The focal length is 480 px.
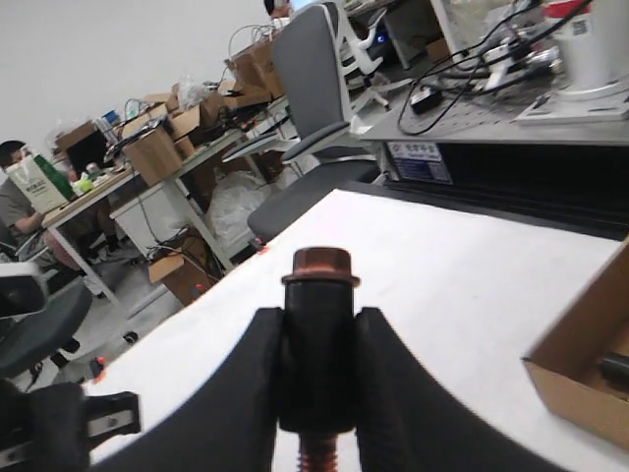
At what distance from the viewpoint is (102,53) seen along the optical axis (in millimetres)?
2925

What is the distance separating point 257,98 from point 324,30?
895mm

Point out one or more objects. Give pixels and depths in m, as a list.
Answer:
- sleeved bolt (319, 268): 0.111 m

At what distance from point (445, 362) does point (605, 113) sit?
28.5cm

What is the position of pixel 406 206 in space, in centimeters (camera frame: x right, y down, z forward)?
(11.0, -1.0, 67.4)

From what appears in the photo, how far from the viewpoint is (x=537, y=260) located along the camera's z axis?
1.473ft

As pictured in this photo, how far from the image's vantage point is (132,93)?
118.94 inches

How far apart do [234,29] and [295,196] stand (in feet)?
6.654

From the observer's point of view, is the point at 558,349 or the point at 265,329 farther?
the point at 558,349

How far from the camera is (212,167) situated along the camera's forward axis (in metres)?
2.389

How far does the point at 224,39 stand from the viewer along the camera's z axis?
3.118 meters

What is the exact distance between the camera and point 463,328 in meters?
0.421

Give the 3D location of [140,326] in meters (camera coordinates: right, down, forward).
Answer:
(-0.837, 0.507, 2.164)

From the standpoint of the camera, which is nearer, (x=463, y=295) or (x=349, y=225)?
(x=463, y=295)

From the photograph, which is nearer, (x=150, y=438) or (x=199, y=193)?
(x=150, y=438)

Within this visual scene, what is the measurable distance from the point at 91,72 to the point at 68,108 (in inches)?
10.23

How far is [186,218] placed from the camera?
7.214ft

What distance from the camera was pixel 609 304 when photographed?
334 mm
